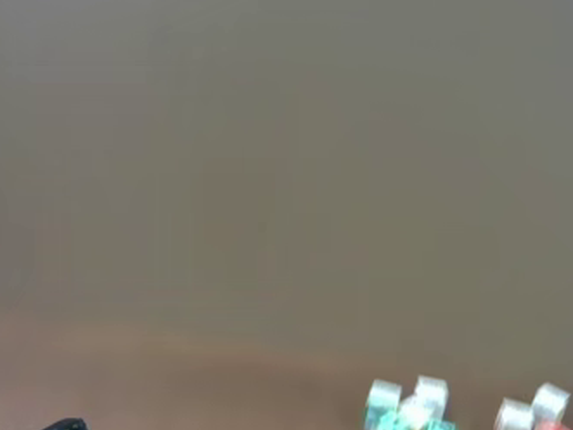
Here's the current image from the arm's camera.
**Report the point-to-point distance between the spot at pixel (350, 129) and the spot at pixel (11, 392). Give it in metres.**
roughly 0.402 m

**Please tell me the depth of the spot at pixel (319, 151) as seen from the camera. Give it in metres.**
Close to 0.610 m.

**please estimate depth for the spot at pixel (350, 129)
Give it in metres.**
That's 0.605 m.

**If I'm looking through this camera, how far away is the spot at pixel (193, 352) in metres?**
Roughly 0.633 m.

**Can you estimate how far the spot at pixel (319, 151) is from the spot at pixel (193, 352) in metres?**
I'd say 0.260 m.

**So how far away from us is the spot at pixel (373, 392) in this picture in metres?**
The camera is 0.545 m from the spot at pixel (373, 392).

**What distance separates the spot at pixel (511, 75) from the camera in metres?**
Estimated at 0.592 m.

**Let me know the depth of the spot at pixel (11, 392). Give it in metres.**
Around 0.515 m.

